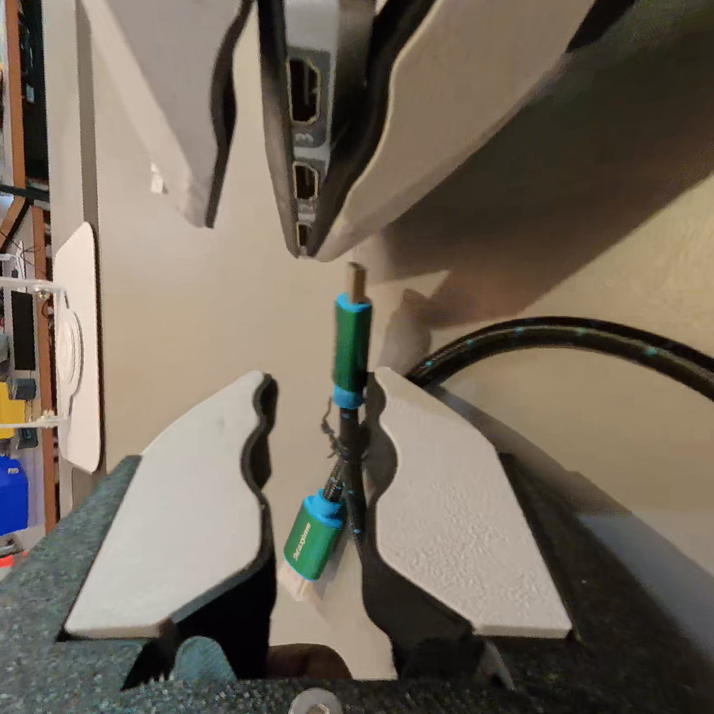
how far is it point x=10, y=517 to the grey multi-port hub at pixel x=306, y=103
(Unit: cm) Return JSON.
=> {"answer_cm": 202.1}
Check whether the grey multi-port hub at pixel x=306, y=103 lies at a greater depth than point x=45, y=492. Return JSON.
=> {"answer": false}
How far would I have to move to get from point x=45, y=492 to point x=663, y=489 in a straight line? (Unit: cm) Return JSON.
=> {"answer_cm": 169.8}
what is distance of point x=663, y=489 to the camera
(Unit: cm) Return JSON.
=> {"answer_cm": 10.0}
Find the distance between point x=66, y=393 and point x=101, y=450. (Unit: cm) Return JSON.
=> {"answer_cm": 10.6}
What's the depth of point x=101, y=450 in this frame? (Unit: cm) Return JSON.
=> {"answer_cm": 38.3}
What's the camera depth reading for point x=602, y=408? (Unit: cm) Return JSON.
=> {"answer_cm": 10.9}
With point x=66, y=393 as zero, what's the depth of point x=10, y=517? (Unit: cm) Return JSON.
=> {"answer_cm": 106.8}
